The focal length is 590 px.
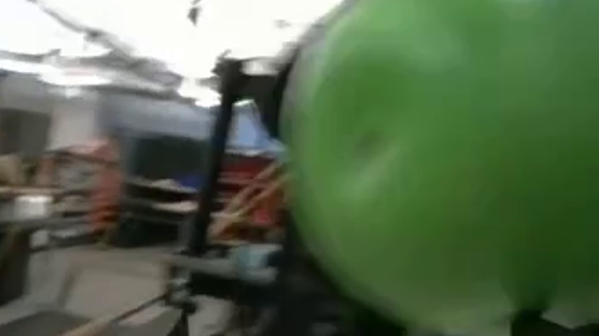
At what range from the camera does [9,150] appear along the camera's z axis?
178.43 inches

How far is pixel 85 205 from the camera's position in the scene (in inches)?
180.42

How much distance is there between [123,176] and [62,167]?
469 mm

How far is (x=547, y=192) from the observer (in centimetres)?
9.6

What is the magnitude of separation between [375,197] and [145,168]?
4.731 meters

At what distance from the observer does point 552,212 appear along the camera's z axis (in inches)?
3.79

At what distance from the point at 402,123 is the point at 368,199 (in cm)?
1.5

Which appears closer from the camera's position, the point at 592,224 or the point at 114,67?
the point at 592,224

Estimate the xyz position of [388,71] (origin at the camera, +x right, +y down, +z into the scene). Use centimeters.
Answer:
(1.6, -1.7, 10.6)

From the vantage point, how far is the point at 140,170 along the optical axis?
4.669 m

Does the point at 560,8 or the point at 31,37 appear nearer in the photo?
the point at 560,8

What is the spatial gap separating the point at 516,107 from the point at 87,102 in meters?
4.916

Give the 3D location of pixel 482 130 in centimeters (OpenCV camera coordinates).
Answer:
(3.0, -0.6, 9.6)

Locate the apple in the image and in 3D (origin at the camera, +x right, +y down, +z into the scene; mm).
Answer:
[496, 140], at (32, -4, 96)

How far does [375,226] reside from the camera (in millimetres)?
105

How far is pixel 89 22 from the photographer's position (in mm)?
4635

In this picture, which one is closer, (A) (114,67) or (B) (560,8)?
(B) (560,8)

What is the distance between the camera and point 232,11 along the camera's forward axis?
4.640 metres
